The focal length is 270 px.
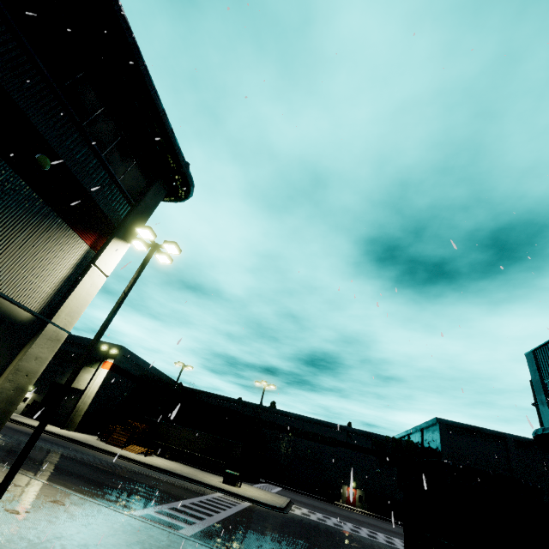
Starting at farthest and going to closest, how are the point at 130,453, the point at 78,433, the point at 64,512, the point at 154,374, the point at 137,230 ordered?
the point at 154,374 > the point at 78,433 > the point at 130,453 > the point at 137,230 > the point at 64,512

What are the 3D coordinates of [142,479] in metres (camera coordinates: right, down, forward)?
(-9.00, 14.04, 18.77)

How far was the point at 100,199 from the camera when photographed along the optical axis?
10891 mm

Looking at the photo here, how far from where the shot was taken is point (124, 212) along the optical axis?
1214 centimetres

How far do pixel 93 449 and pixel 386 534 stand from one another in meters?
29.0

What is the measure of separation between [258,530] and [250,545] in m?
3.34

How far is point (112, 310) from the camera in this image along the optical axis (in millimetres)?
11039

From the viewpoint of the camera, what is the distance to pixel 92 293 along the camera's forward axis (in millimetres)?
10812

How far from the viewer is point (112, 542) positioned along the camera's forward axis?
770 cm

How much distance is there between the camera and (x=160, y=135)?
1223cm

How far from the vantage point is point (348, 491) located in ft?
144

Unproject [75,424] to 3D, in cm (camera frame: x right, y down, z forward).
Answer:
(-2418, 1815, 3328)

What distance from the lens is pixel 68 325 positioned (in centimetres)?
1001

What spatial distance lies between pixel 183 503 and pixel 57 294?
13.8 m

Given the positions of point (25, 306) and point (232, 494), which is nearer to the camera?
point (25, 306)

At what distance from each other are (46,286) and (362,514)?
163 feet

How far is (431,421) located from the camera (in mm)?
49719

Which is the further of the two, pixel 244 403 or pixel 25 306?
pixel 244 403

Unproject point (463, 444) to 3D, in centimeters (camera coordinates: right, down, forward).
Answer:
(3159, 2844, 4584)

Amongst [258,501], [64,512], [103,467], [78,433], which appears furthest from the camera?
[78,433]

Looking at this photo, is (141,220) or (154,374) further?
(154,374)

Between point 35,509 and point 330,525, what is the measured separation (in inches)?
903

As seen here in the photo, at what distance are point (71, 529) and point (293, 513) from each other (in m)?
21.4
